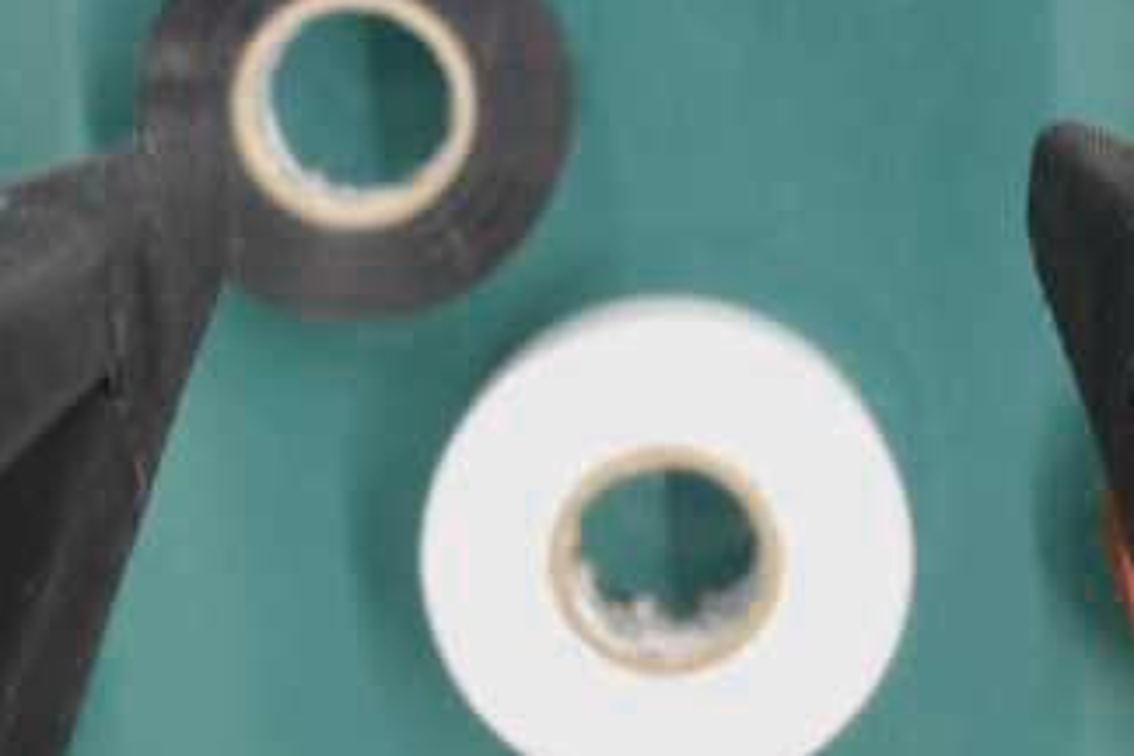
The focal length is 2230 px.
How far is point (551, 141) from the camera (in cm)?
34.6
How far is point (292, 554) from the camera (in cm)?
37.0
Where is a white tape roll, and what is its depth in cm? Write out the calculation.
Location: (624, 701)
Endpoints: (493, 727), (842, 379)
Apparent size = sqrt((842 - 493)^2 + (727 - 379)^2) = 493 px
True size: about 7.8 cm
Distance = focal length * true size / apparent size = 2230 * 7.8 / 493 = 35.3 cm
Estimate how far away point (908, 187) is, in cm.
36.5
